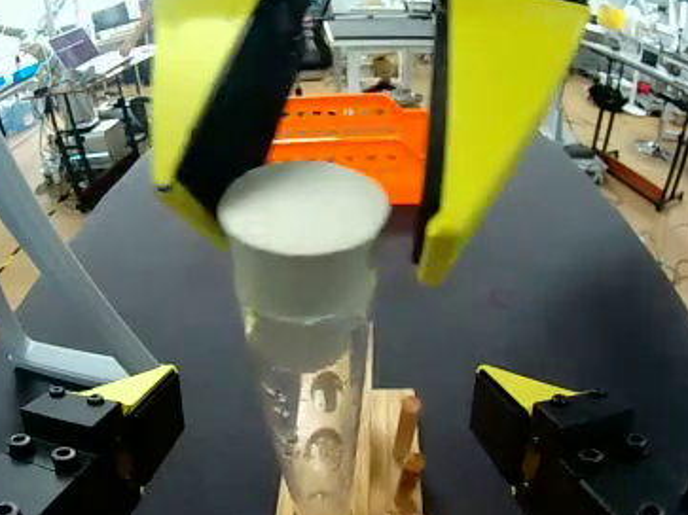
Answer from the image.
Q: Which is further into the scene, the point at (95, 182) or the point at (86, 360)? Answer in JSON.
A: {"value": "point at (95, 182)"}
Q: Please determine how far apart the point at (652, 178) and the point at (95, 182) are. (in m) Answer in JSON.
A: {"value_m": 3.55}
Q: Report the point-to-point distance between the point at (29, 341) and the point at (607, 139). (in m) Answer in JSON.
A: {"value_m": 2.91}
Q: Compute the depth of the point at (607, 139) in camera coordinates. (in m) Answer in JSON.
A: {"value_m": 2.17}
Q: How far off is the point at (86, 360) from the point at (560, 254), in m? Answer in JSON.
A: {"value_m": 0.45}
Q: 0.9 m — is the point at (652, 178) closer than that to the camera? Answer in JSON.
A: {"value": false}
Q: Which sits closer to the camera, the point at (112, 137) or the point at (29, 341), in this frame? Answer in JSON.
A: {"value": "point at (29, 341)"}
